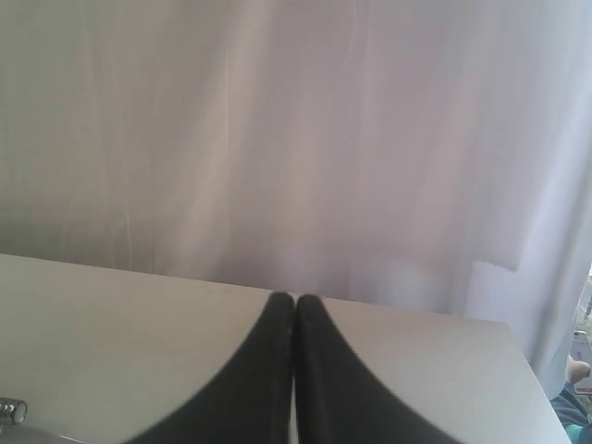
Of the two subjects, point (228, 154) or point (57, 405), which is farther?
point (228, 154)

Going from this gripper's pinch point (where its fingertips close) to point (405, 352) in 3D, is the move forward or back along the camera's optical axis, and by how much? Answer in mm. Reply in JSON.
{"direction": "forward", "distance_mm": 531}

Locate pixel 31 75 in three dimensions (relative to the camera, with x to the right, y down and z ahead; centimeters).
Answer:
(-45.3, -21.7, 79.2)

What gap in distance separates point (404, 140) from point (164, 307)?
1.556 ft

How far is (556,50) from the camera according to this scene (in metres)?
0.636

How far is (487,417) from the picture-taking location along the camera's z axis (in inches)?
21.05

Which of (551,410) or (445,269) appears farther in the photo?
(445,269)

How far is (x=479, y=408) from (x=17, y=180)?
84.9 cm

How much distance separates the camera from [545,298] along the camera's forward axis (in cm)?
73.9

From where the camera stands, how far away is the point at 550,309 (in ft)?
2.424

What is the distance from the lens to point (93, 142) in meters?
0.807

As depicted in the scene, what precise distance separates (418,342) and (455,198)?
0.230 metres

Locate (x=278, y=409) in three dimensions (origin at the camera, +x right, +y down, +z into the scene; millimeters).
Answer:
(-2, 31, 68)

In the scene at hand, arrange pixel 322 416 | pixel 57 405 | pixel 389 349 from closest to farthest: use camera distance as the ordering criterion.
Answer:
pixel 322 416 → pixel 57 405 → pixel 389 349

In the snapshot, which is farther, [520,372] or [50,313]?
[50,313]

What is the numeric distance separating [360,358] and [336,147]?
1.054ft

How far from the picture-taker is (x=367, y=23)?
2.203 feet

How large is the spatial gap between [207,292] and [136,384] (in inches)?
9.75

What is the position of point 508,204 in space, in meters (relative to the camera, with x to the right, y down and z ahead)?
(0.330, 0.005, 0.711)

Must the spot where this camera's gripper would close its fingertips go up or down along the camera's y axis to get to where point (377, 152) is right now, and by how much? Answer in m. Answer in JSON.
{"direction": "up", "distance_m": 0.111}

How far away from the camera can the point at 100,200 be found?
32.97 inches

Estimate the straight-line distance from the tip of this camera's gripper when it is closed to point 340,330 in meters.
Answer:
0.610

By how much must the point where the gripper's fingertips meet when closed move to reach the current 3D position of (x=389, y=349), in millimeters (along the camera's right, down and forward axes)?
(137, 181, 540)

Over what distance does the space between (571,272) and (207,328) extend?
565mm

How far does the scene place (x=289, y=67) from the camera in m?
0.708

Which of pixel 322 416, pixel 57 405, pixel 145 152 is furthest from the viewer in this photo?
pixel 145 152

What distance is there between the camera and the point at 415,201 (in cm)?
73.6
